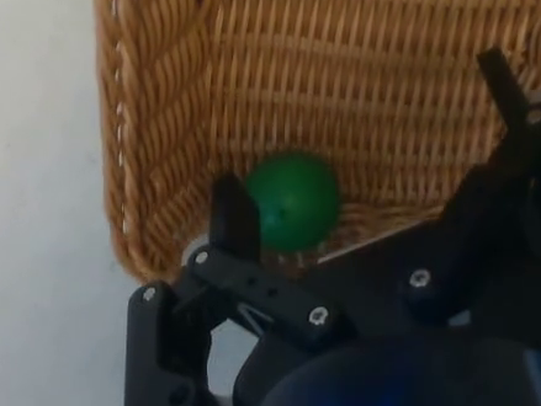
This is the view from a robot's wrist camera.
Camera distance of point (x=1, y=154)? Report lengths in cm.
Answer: Approximately 36.0 centimeters.
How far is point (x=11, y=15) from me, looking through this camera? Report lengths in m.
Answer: I'd estimate 0.317 meters.
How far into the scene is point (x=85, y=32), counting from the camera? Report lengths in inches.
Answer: It's roughly 12.6 inches from the lens.
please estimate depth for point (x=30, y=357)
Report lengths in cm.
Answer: It's 45.1 centimeters away.
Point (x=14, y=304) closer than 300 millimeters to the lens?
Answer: no
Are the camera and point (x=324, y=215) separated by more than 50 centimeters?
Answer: no
